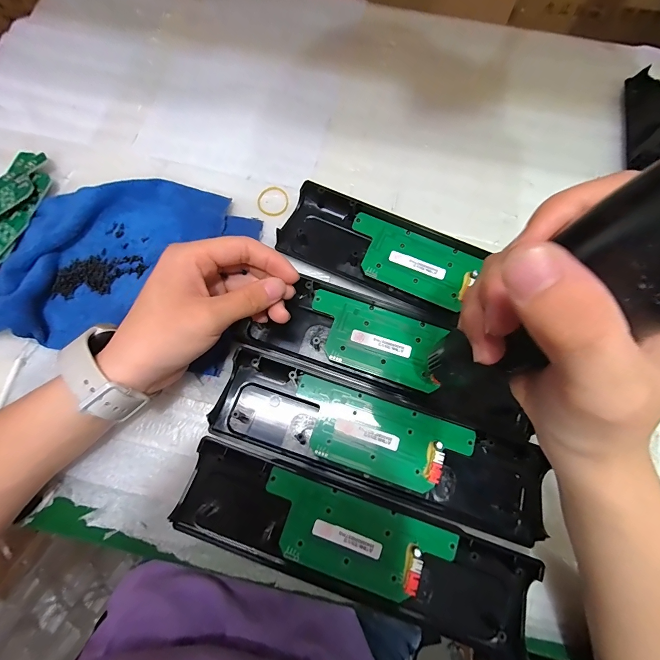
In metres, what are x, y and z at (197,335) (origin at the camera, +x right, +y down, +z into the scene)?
(-0.078, 0.003, 0.205)

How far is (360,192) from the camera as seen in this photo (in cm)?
33.2

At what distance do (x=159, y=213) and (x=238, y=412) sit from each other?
194 millimetres

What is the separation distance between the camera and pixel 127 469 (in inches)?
10.13

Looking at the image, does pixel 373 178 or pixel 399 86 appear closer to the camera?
pixel 373 178

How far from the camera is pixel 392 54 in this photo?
382mm

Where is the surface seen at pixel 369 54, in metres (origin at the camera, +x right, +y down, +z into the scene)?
(0.043, -0.302, 0.382)

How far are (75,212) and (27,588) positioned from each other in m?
0.623

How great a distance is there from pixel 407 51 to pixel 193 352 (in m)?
0.399

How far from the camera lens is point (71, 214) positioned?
30.0cm

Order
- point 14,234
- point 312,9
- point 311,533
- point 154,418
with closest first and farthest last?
point 311,533
point 154,418
point 14,234
point 312,9

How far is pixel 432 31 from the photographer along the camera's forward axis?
385 millimetres

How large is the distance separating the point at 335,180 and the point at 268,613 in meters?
0.408

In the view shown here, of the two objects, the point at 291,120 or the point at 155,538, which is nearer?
the point at 155,538

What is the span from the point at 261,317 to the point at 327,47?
0.328 m

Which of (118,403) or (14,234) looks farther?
(14,234)

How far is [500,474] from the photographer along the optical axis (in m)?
0.262

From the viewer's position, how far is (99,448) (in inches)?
10.22

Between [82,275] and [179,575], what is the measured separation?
1.013 ft

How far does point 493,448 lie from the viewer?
0.876 feet

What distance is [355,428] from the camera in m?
0.264

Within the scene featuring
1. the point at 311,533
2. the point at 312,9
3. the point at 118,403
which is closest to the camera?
the point at 118,403

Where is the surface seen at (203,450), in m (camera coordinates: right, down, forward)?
(-0.094, 0.090, 0.259)
